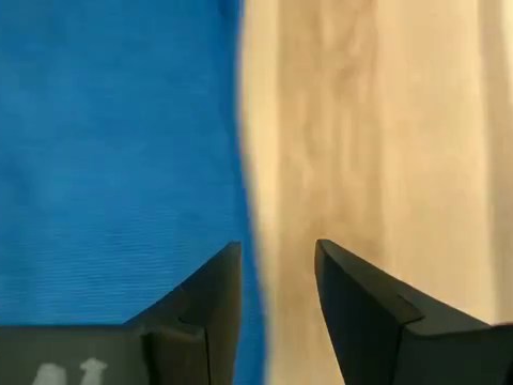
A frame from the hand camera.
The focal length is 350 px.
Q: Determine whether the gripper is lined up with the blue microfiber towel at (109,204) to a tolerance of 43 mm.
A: No.
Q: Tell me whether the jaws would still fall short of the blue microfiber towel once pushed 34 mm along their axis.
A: Yes.
